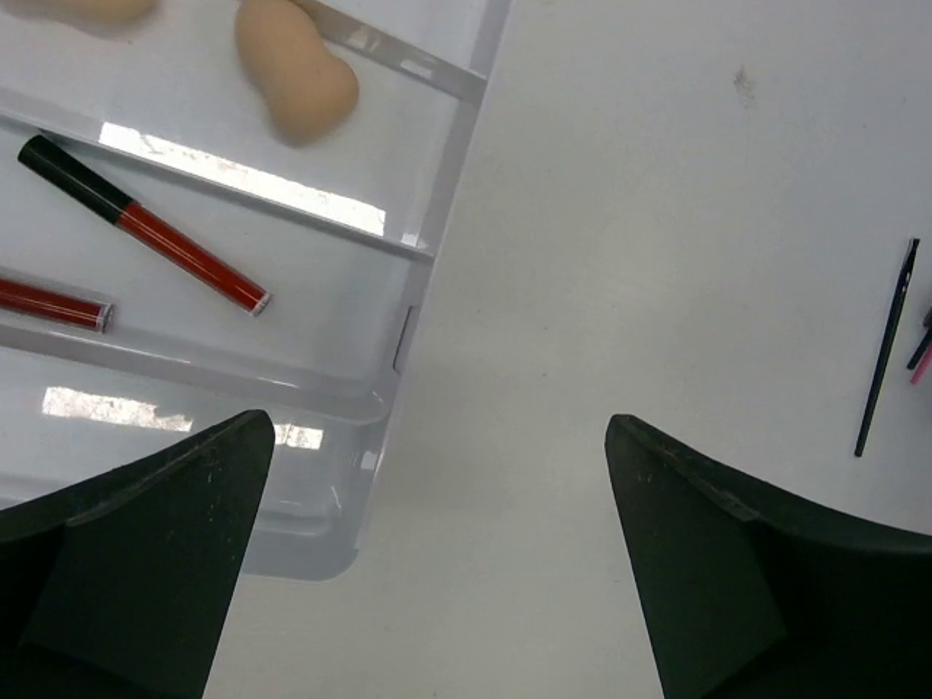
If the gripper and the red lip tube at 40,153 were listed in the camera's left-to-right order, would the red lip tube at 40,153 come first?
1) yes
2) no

1

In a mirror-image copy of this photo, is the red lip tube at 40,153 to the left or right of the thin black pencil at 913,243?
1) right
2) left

1

